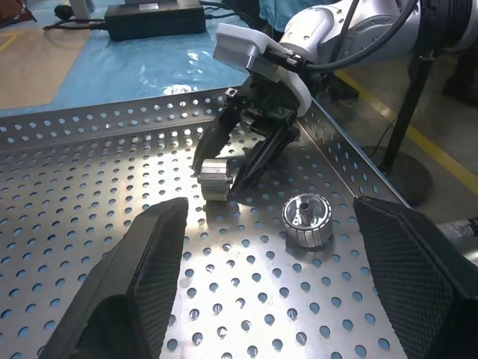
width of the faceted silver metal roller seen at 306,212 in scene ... 35 mm.
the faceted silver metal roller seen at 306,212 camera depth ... 206 mm.
